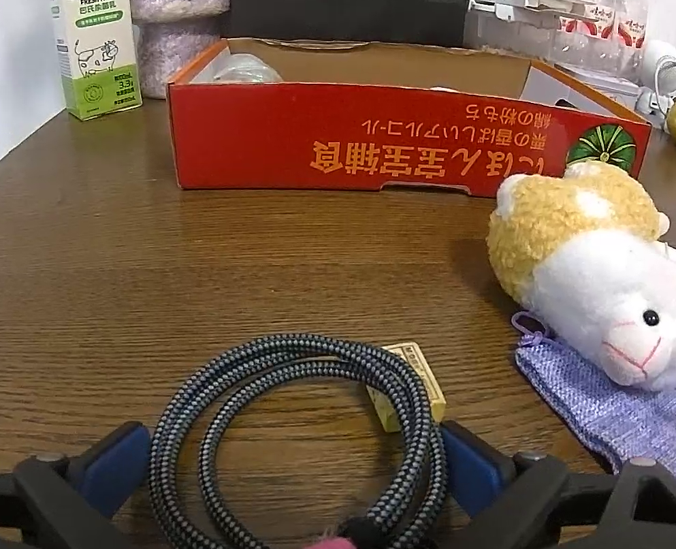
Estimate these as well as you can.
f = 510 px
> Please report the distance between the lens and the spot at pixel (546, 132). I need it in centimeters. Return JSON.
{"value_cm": 30.1}
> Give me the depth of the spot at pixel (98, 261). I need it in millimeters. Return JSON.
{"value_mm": 247}
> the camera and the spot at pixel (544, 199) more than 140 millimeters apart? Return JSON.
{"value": true}
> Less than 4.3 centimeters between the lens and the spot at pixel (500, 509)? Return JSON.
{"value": false}
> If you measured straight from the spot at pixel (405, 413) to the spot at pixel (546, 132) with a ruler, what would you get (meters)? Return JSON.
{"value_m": 0.234}
